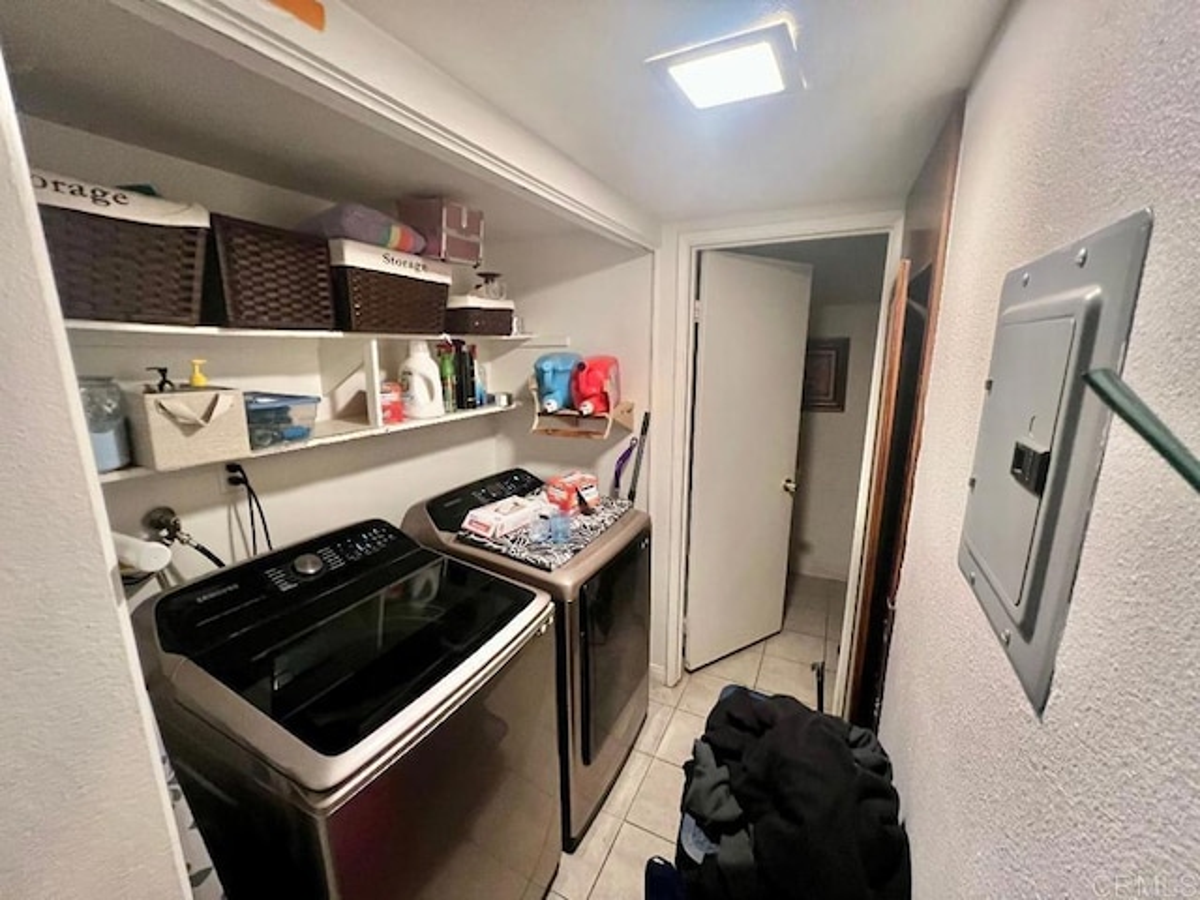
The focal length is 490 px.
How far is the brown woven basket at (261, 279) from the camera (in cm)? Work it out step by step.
Opposite edges: (204, 280), (332, 280)
Physical size ≈ 29.0 cm
Size in the image = 332 − 204 = 128 px
Depth = focal length × physical size / size in the image = 490 × 29.0 / 128 = 111.0 cm
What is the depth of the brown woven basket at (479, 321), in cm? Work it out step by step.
Opposite edges: (444, 320), (513, 323)
Physical size ≈ 24.1 cm
Size in the image = √((513 − 444)² + (323 − 320)²) = 69 px
Depth = focal length × physical size / size in the image = 490 × 24.1 / 69 = 171.1 cm
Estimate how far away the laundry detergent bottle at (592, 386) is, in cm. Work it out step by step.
Opposite edges: (596, 355), (596, 416)
Physical size ≈ 24.4 cm
Size in the image = 416 − 355 = 61 px
Depth = focal length × physical size / size in the image = 490 × 24.4 / 61 = 196.0 cm
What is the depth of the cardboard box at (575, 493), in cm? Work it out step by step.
Opposite edges: (545, 492), (598, 492)
Physical size ≈ 20.1 cm
Size in the image = 598 − 545 = 53 px
Depth = focal length × physical size / size in the image = 490 × 20.1 / 53 = 185.8 cm
